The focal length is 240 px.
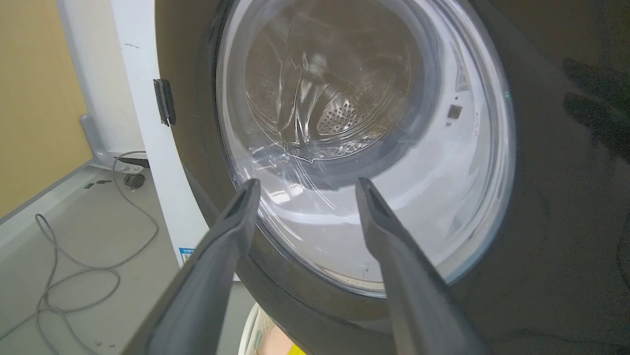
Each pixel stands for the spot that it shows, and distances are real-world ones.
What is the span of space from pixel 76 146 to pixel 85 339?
68.8 cm

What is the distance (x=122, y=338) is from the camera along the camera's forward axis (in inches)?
19.04

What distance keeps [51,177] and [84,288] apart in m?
0.457

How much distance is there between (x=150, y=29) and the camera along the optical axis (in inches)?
12.14

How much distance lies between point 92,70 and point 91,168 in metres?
0.380

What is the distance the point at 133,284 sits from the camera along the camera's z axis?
587 mm

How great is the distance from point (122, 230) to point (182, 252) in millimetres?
366

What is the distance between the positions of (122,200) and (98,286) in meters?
0.357

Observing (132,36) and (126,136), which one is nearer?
(132,36)

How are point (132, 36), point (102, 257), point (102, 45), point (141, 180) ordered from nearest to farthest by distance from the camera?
point (132, 36) < point (102, 257) < point (102, 45) < point (141, 180)

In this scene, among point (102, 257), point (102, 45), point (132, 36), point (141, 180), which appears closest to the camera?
point (132, 36)

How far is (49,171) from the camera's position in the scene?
754mm

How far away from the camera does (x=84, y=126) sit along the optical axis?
84.9cm

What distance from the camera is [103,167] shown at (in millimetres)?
919

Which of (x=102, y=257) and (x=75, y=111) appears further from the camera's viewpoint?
(x=75, y=111)

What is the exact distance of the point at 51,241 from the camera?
67.1 centimetres

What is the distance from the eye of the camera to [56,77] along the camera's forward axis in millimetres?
731

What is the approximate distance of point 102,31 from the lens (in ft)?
2.445

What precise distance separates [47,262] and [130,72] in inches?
26.07

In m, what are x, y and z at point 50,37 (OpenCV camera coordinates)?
(-0.811, -0.417, 0.691)

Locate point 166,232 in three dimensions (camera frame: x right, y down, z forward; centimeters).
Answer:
(-44.9, 19.1, 73.5)

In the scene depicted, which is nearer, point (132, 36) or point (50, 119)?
point (132, 36)

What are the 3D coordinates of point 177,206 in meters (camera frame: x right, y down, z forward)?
(-0.259, 0.068, 0.461)
